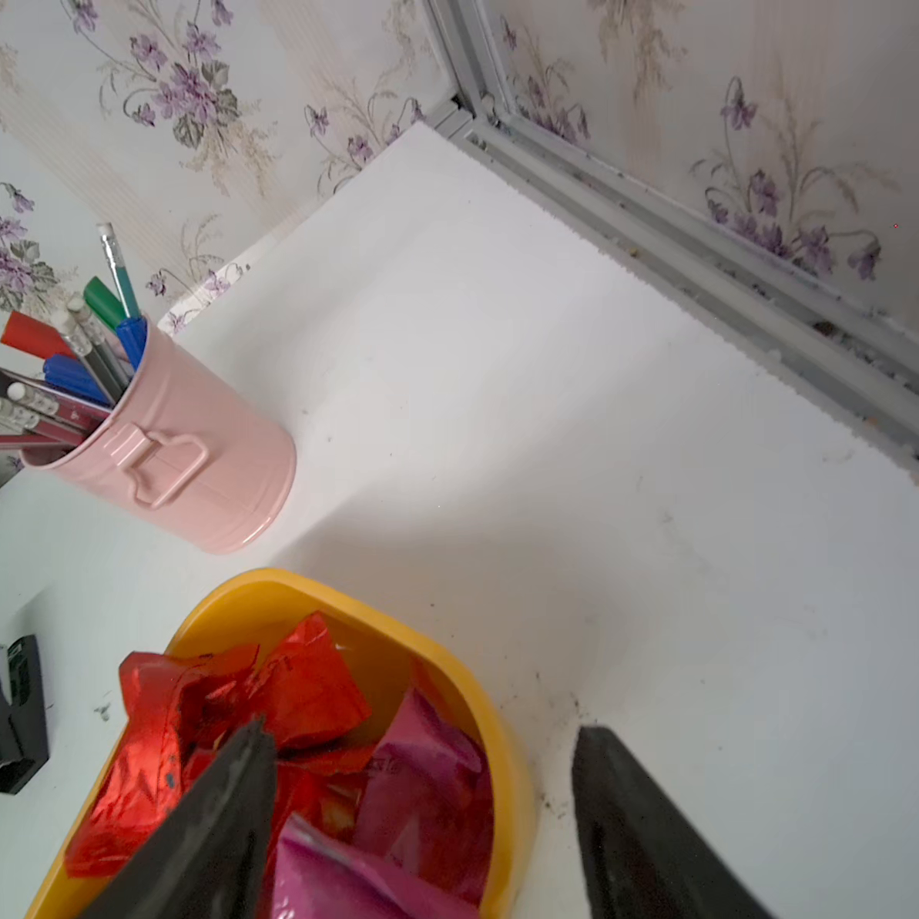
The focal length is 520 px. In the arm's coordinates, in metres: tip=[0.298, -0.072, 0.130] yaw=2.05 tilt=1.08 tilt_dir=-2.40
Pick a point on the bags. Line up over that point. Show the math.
Bags: at (285, 692)
Where the gripper would land: (513, 773)
Error right in the image ≈ -0.097 m
Error up in the image ≈ 0.028 m
Image right, in the arm's axes = (cos(yaw), sin(yaw)) = (cos(2.05), sin(2.05)) = (-0.461, 0.887)
Image up, in the arm's axes = (-sin(yaw), cos(yaw)) = (-0.887, -0.461)
Move = error right · image right + error up · image up = -0.097 · (-0.461, 0.887) + 0.028 · (-0.887, -0.461) = (0.020, -0.099) m
New position = tip + move = (0.298, -0.072) + (0.020, -0.099) = (0.318, -0.171) m
Length of the move = √(0.020² + (-0.099)²) = 0.101 m
Lined up before moving (within 0.02 m)? 0.101 ≥ 0.02, so no
